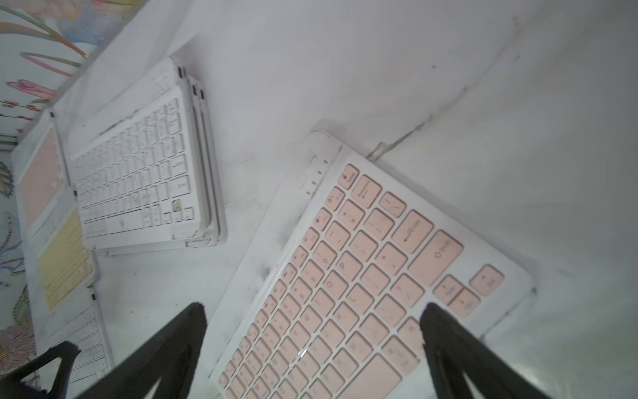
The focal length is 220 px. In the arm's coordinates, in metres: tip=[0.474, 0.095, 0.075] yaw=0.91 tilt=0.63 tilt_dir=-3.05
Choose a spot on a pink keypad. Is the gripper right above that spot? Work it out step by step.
Pink keypad: pixel (345, 276)
Where the gripper would land: (355, 270)
Error right in the image: about -0.007 m
Error up in the image: about -0.006 m
Image right, in the arm's axes = (cos(yaw), sin(yaw)) = (cos(0.91), sin(0.91)) = (0.614, 0.790)
Image up, in the arm's axes = (-sin(yaw), cos(yaw)) = (-0.790, 0.614)
Move = error right * image right + error up * image up = -0.007 * (0.614, 0.790) + (-0.006) * (-0.790, 0.614) = (0.000, -0.009) m
Target = tip + move = (0.474, 0.095) + (0.000, -0.009) = (0.474, 0.086) m
Distance to move = sqrt(0.000^2 + (-0.009)^2) = 0.009 m
Lined up (within 0.02 m)? 0.009 < 0.02, so yes
